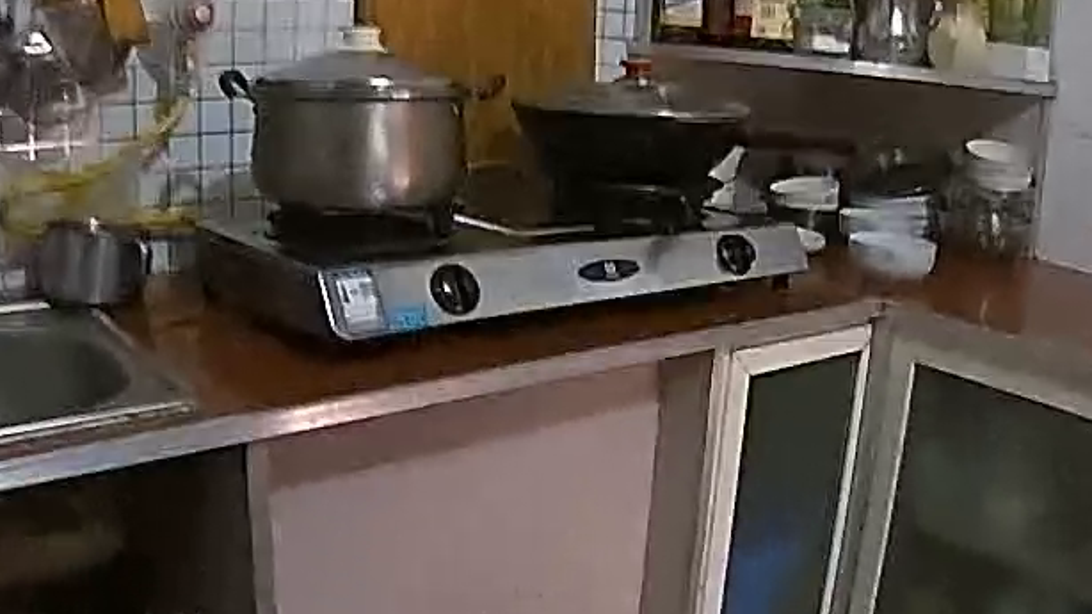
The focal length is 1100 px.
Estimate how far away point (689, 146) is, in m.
1.367
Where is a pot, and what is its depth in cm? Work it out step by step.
Pixel: (354, 129)
Edge pixels: (252, 166), (470, 95)
Size in pixels = √((470 − 252)² + (166 − 95)²) = 229 px
Physical size ≈ 25.0 cm
Depth = focal length × physical size ÷ size in pixels = 1100 × 25.0 ÷ 229 = 120.1 cm
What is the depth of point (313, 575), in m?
1.053
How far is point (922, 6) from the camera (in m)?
1.671
